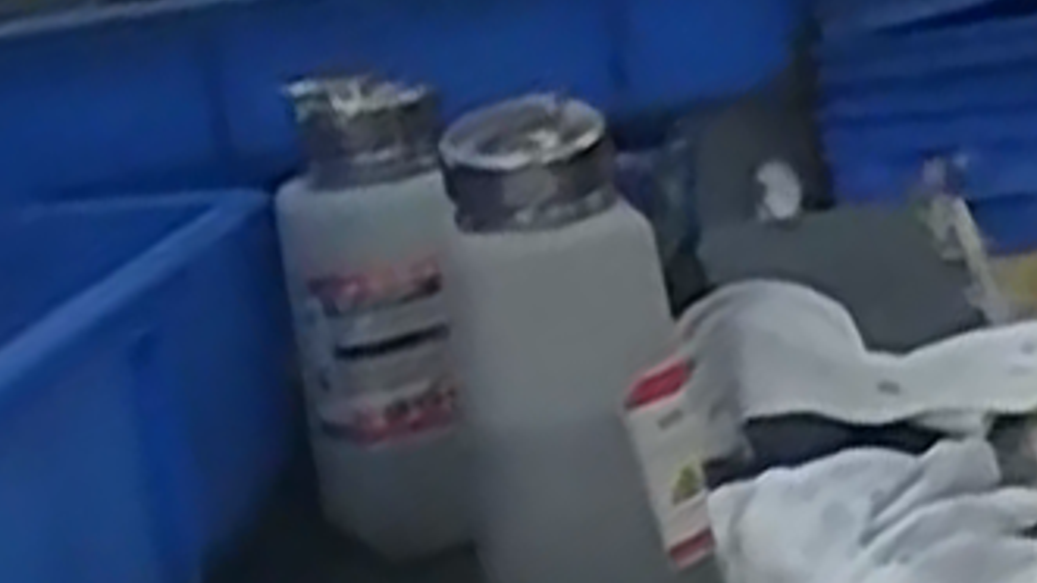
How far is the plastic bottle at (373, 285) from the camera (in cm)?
60.6
